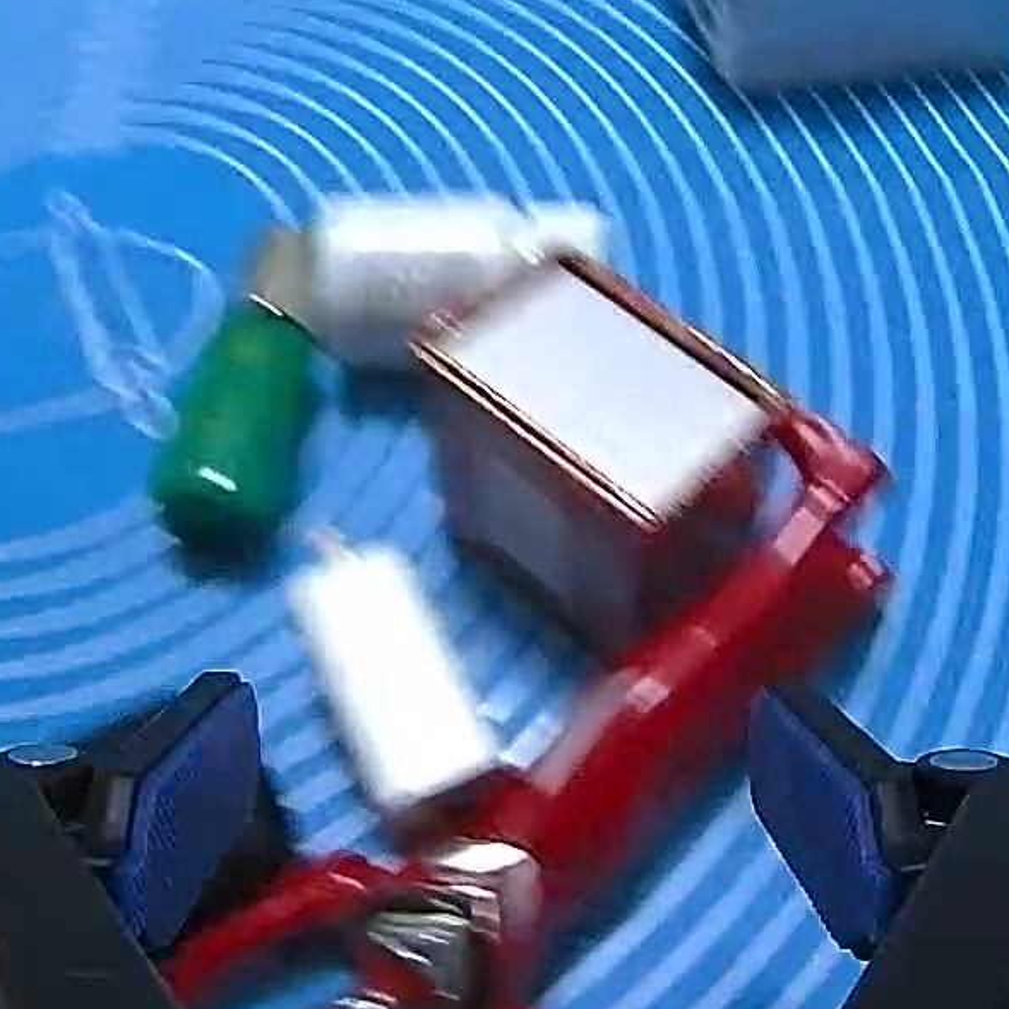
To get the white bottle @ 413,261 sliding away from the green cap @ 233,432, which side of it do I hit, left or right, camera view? Left
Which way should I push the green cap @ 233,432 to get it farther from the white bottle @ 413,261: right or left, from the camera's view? Left
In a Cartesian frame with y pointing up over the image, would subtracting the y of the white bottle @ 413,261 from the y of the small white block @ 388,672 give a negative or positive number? Negative
